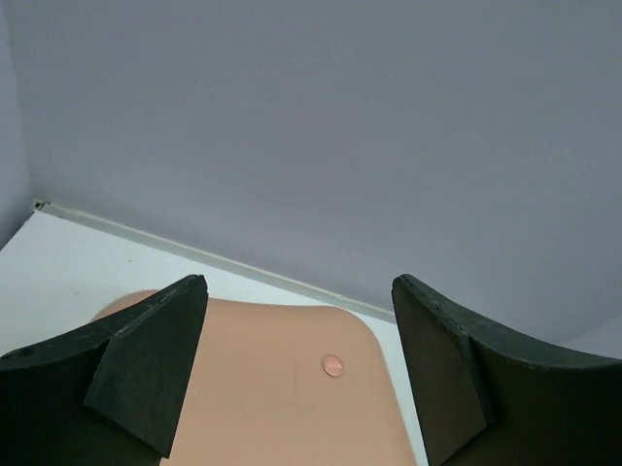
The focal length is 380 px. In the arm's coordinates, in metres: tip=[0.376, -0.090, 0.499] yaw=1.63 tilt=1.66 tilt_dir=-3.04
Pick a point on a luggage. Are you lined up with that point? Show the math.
Luggage: at (282, 388)
Spot straight below the gripper: (183, 458)
Offset right in the image ≈ 0.085 m
Offset up in the image ≈ 0.075 m
Image right, in the arm's axes = (cos(yaw), sin(yaw)) = (cos(1.63), sin(1.63)) = (-0.059, 0.998)
Image up, in the arm's axes = (-sin(yaw), cos(yaw)) = (-0.998, -0.059)
Move = offset right × image right + offset up × image up = 0.085 × (-0.059, 0.998) + 0.075 × (-0.998, -0.059) = (-0.080, 0.080) m
Target = tip + move = (0.376, -0.090) + (-0.080, 0.080) = (0.296, -0.010) m
Distance to move = √((-0.080)² + 0.080²) = 0.113 m
Lined up (within 0.02 m)? 0.113 ≥ 0.02, so no
